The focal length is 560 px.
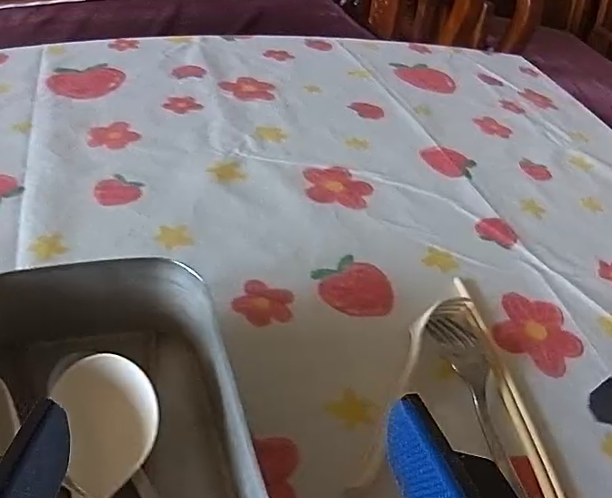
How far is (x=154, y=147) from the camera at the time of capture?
16.86 inches

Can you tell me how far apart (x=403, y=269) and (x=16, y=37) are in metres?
0.822

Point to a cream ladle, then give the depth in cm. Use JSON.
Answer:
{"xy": [105, 400], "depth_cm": 22.5}

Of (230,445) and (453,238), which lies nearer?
(230,445)

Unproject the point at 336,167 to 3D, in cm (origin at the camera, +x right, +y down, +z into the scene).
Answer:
(2.5, -6.5, 44.5)

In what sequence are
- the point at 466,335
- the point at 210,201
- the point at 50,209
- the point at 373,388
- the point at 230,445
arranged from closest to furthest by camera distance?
the point at 230,445
the point at 373,388
the point at 466,335
the point at 50,209
the point at 210,201

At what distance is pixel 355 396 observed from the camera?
28.4 cm

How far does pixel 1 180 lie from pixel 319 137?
0.264 meters

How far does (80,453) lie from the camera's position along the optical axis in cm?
21.0

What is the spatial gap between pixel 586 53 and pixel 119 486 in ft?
4.840

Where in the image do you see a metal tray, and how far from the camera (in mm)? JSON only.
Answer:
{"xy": [240, 447], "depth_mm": 209}

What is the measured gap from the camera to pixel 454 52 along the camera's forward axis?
73.2cm

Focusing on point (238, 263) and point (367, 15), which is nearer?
point (238, 263)

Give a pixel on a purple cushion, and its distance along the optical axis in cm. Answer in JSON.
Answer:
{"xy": [68, 17], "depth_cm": 92.5}

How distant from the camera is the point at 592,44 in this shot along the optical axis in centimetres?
143.8

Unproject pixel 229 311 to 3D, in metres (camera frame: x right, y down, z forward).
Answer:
(-0.043, 0.036, 0.313)

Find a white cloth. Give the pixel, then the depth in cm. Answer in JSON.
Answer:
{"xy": [232, 154], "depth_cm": 43.5}

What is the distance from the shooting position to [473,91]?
2.068 ft

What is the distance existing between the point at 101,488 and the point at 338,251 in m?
0.218

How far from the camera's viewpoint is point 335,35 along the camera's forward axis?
3.242 feet

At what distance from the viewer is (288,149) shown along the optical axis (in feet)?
1.494
